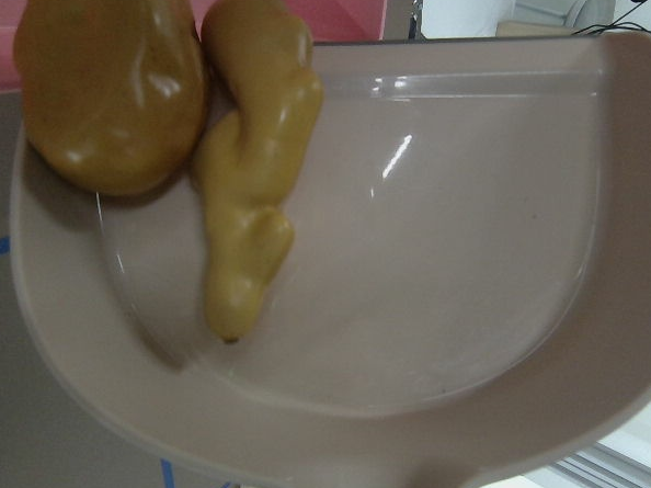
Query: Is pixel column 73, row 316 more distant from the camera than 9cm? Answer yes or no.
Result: Yes
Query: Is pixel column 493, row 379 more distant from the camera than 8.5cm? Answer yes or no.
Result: Yes
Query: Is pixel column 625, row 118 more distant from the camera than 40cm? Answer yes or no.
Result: No
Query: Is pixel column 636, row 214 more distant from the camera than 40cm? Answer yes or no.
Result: No
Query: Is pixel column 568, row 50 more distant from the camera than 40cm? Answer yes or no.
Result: No
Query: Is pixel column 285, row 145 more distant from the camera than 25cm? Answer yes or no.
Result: No
